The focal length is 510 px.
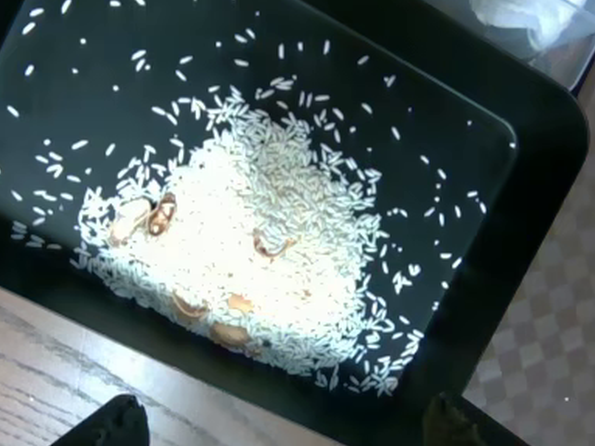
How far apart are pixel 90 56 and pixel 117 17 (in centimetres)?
2.2

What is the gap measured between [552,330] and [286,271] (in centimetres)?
14.9

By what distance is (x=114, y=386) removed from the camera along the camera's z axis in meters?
0.247

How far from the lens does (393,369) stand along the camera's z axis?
264 mm

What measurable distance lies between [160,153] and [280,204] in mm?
62

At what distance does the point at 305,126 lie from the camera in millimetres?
250

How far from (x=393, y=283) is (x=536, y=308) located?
0.081m

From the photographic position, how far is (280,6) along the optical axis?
0.808ft

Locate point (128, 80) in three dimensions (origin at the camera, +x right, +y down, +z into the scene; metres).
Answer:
(-0.080, -0.067, 0.238)

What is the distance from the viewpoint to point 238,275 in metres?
0.246

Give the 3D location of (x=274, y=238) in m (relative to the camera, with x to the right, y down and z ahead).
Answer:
(-0.012, 0.008, 0.248)

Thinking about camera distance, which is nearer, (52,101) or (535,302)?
(52,101)

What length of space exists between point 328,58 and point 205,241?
0.353 ft

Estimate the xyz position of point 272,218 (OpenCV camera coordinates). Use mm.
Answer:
(-12, -2, 247)

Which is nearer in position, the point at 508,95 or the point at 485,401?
the point at 508,95

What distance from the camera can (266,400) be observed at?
22.5cm

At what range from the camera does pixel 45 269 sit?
0.233m

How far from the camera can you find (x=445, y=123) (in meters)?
0.260

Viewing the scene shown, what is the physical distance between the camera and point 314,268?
252mm

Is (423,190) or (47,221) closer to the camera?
(47,221)

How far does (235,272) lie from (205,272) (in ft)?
0.047
